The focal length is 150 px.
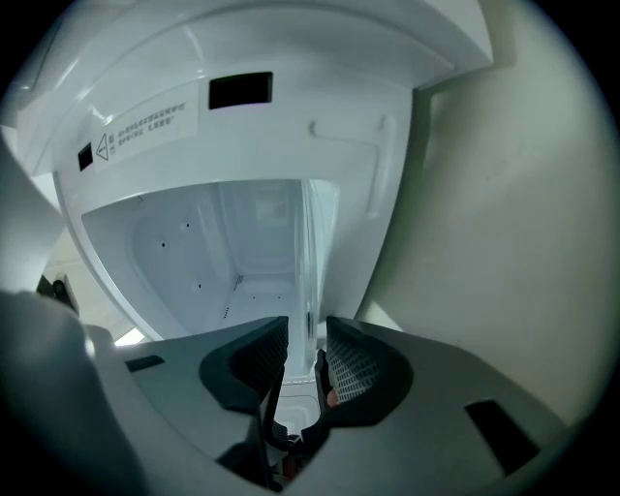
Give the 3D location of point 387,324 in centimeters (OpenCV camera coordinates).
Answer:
(8.0, 8.0, 13.1)

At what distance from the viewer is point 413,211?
3.93 inches

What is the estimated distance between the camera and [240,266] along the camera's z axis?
1.116 feet

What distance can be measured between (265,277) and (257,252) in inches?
2.59

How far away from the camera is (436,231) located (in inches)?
3.12

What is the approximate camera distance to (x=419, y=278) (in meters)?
0.094

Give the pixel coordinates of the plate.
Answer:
(308, 281)

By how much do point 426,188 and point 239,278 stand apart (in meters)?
0.374

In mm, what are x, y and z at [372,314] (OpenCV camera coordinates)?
(75, 82, 161)

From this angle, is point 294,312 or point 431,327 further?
point 294,312

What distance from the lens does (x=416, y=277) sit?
99 mm

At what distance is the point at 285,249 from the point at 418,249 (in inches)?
11.42

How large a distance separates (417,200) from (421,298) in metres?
0.075

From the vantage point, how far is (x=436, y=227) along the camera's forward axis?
7.9 centimetres

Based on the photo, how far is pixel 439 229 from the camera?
0.077m

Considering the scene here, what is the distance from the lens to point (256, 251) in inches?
13.29
